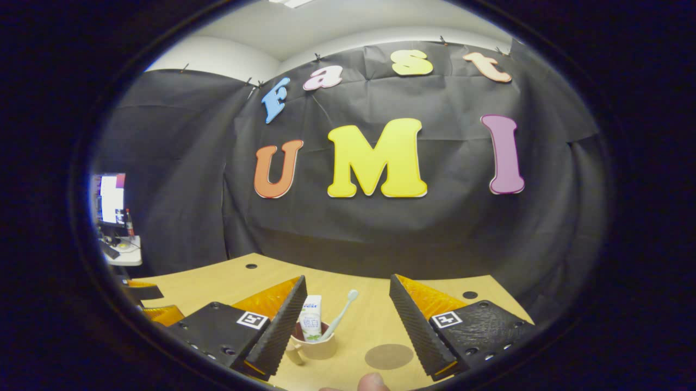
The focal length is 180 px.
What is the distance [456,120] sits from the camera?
1.550 ft

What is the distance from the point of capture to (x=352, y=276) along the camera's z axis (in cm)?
62.7

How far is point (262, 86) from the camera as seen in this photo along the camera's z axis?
1.006 metres

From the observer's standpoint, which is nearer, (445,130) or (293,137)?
(445,130)

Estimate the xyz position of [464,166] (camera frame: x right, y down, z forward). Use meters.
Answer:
(0.365, -0.122, 0.460)

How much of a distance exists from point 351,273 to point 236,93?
1.646 meters

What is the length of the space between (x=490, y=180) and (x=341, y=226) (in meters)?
0.549

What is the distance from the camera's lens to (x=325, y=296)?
1.557 ft

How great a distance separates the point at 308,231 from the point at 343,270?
22.7 centimetres

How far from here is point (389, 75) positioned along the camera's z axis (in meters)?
0.605

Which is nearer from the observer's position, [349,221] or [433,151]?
[433,151]

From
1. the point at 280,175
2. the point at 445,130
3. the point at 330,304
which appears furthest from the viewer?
the point at 280,175

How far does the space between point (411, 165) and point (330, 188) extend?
1.024ft

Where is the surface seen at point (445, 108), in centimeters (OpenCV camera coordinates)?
(36.0, -39.2, 49.3)

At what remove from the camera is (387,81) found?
0.608m

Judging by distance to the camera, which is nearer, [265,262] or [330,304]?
[330,304]

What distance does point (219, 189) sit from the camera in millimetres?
813

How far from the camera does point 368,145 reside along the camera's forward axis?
2.024 ft

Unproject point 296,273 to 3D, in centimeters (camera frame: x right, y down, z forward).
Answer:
(-21.4, 33.7, 62.7)

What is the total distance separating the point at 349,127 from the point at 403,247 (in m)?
0.563

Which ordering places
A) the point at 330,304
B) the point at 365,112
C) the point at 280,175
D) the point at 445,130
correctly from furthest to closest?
the point at 280,175 → the point at 365,112 → the point at 445,130 → the point at 330,304

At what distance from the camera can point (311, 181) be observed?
689mm

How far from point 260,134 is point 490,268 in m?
1.366
